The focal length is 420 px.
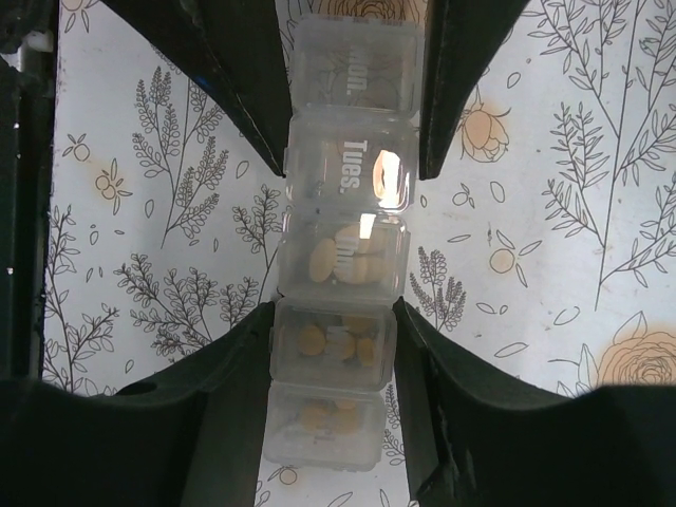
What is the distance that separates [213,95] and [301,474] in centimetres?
14.1

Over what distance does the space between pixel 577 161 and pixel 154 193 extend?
0.154 metres

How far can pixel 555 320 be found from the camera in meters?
0.157

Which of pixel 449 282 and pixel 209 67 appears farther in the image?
pixel 449 282

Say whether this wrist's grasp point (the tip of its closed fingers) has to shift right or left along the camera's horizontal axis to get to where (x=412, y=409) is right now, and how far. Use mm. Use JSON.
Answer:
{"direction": "right", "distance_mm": 21}

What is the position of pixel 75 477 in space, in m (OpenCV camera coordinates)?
(-0.027, 0.022, 0.042)

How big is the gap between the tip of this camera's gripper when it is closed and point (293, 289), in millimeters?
22

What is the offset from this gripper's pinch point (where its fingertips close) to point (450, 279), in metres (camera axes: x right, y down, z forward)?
(0.043, -0.011, 0.005)

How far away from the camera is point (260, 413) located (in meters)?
0.116

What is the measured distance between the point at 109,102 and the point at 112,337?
3.37 inches

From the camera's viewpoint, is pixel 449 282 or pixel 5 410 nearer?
pixel 5 410

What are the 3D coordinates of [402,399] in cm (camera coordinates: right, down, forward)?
(2.0, 4.3, 12.5)

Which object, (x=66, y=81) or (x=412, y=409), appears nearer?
(x=412, y=409)

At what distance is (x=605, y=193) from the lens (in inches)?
5.95

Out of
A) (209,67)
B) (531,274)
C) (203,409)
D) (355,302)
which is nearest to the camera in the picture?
(203,409)

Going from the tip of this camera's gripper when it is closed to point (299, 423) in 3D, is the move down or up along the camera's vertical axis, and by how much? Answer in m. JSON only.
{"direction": "down", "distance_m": 0.035}

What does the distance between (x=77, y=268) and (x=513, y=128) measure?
0.549ft

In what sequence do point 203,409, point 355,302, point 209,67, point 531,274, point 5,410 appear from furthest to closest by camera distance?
1. point 531,274
2. point 355,302
3. point 209,67
4. point 203,409
5. point 5,410

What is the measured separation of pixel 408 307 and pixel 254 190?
0.068m

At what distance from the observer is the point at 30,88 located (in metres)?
0.148

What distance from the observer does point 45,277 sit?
0.153 meters

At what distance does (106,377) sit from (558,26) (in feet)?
0.687

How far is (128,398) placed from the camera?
0.061 metres

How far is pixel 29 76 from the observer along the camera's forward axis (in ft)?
0.483

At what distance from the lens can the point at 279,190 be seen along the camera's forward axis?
15.0 centimetres

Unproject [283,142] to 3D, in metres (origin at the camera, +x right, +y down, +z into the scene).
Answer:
(-0.017, -0.036, 0.127)

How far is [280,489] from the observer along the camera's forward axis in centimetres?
16.4
